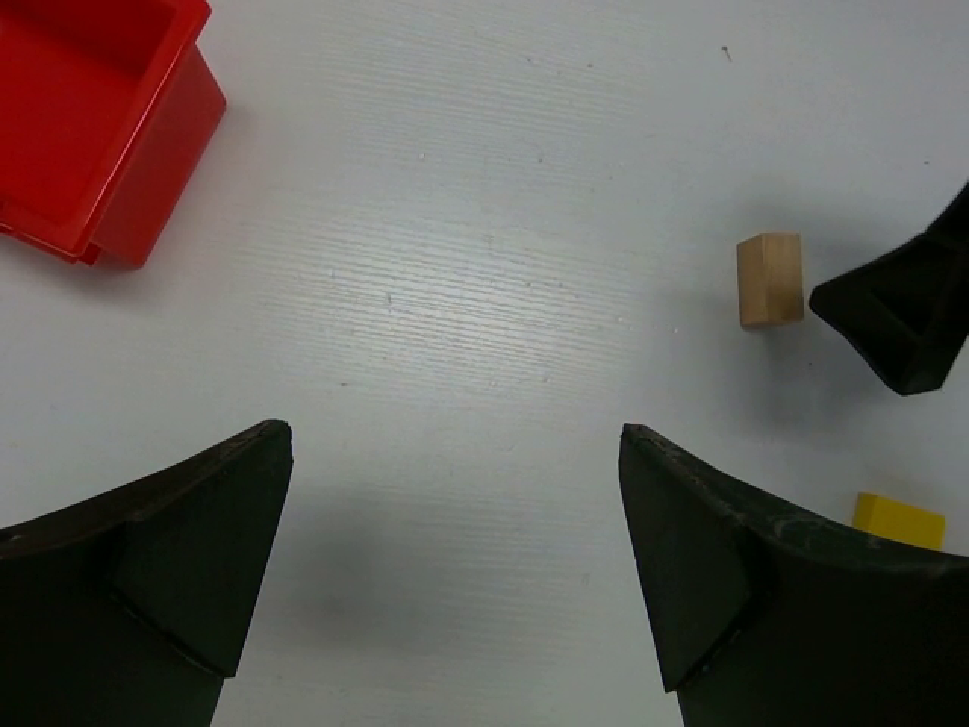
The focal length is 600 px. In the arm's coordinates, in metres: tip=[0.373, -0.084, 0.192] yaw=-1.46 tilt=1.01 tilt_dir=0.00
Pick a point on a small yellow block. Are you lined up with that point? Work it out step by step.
Small yellow block: at (880, 515)
Going straight down, the gripper lands at: (407, 435)
Gap right in the image ≈ 0.279 m
Gap up in the image ≈ -0.047 m
Image right, in the arm's axes = (cos(yaw), sin(yaw)) = (cos(-1.46), sin(-1.46)) = (0.111, -0.994)
Image up, in the arm's axes = (-sin(yaw), cos(yaw)) = (0.994, 0.111)
Move = gap right × image right + gap up × image up = 0.279 × (0.111, -0.994) + (-0.047) × (0.994, 0.111) = (-0.016, -0.283) m
Target = tip + move = (0.373, -0.084) + (-0.016, -0.283) = (0.357, -0.367) m
Distance to move = √((-0.016)² + (-0.283)²) = 0.283 m
Lined up (within 0.02 m)? 0.283 ≥ 0.02, so no
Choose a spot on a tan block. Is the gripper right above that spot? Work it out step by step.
Tan block: at (768, 258)
Going straight down, the gripper lands at: (407, 435)
Gap right in the image ≈ 0.199 m
Gap up in the image ≈ 0.100 m
Image right, in the arm's axes = (cos(yaw), sin(yaw)) = (cos(-1.46), sin(-1.46)) = (0.111, -0.994)
Image up, in the arm's axes = (-sin(yaw), cos(yaw)) = (0.994, 0.111)
Move = gap right × image right + gap up × image up = 0.199 × (0.111, -0.994) + 0.100 × (0.994, 0.111) = (0.121, -0.187) m
Target = tip + move = (0.373, -0.084) + (0.121, -0.187) = (0.494, -0.271) m
Distance to move = √(0.121² + (-0.187)²) = 0.223 m
Lined up (within 0.02 m)? 0.223 ≥ 0.02, so no
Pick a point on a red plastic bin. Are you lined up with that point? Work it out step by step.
Red plastic bin: at (112, 102)
Going straight down, the gripper lands at: (407, 435)
Gap right in the image ≈ -0.158 m
Gap up in the image ≈ 0.173 m
Image right, in the arm's axes = (cos(yaw), sin(yaw)) = (cos(-1.46), sin(-1.46)) = (0.111, -0.994)
Image up, in the arm's axes = (-sin(yaw), cos(yaw)) = (0.994, 0.111)
Move = gap right × image right + gap up × image up = -0.158 × (0.111, -0.994) + 0.173 × (0.994, 0.111) = (0.154, 0.176) m
Target = tip + move = (0.373, -0.084) + (0.154, 0.176) = (0.527, 0.092) m
Distance to move = √(0.154² + 0.176²) = 0.234 m
Lined up (within 0.02 m)? 0.234 ≥ 0.02, so no
